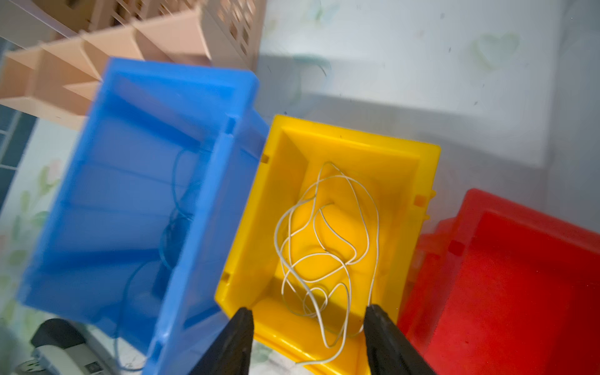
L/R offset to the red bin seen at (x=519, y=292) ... 7 inches right
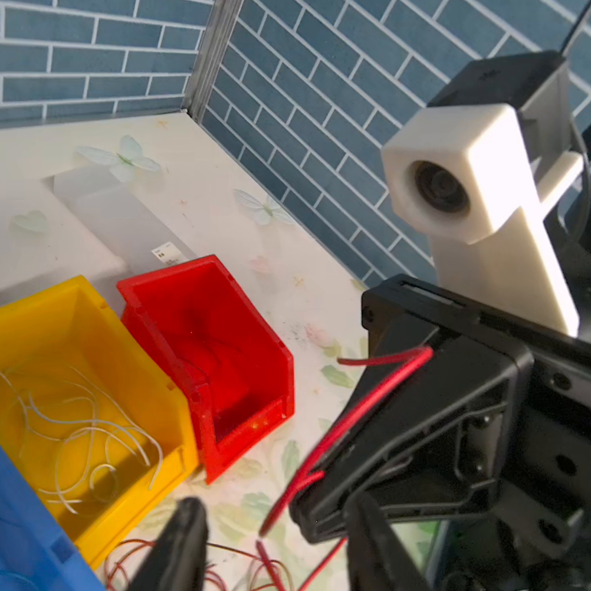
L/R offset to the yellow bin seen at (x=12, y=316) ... 8 inches left
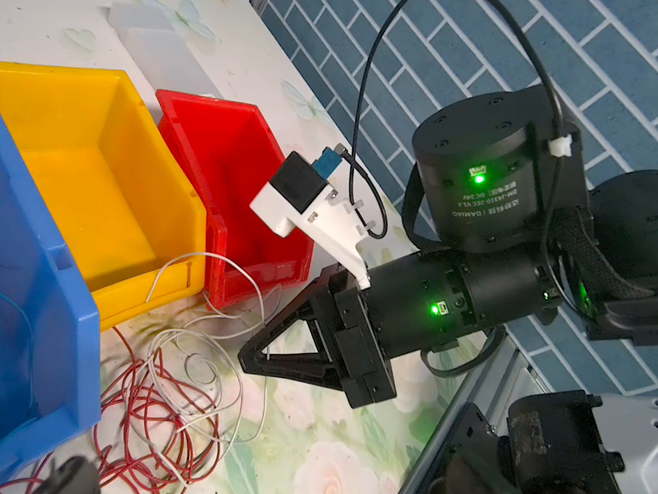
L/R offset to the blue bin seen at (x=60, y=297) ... 4 inches left
